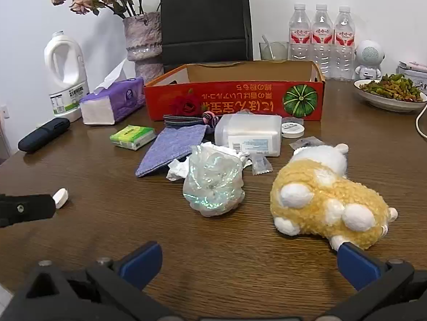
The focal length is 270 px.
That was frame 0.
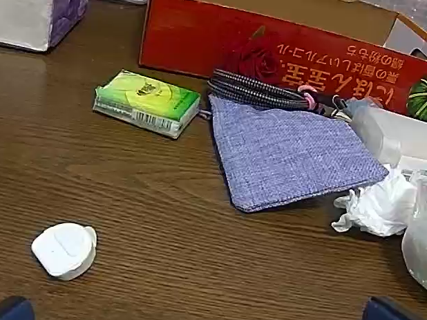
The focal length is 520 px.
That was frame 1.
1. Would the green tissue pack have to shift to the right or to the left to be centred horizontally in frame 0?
right
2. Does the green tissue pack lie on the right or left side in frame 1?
left
